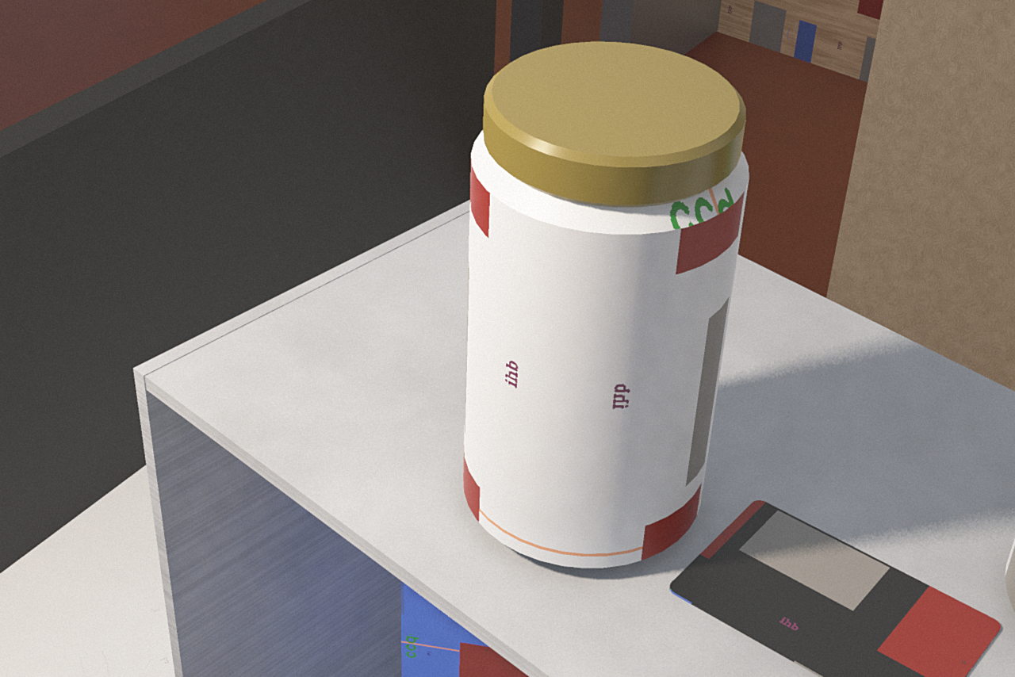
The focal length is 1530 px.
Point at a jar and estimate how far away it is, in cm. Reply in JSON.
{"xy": [599, 297], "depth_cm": 40.6}
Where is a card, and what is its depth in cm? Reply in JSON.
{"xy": [830, 602], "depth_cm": 46.4}
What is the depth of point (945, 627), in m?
0.457
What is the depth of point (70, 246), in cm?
78.3
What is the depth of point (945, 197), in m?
1.686
